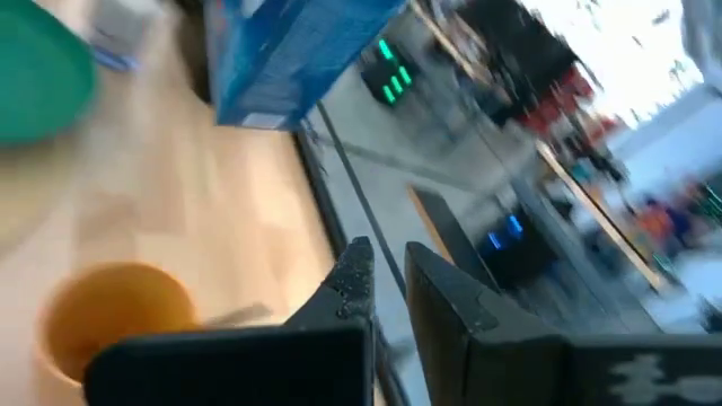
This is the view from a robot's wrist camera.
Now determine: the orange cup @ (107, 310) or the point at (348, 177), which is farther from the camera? the point at (348, 177)
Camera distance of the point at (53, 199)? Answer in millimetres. Somewhere near 321 millimetres.
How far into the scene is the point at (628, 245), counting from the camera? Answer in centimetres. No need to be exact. Estimated at 245 centimetres.
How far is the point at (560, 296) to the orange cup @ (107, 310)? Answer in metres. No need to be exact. I'd say 3.06 metres.
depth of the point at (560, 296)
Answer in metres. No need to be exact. Looks like 2.73 metres.
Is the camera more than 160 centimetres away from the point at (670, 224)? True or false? True.
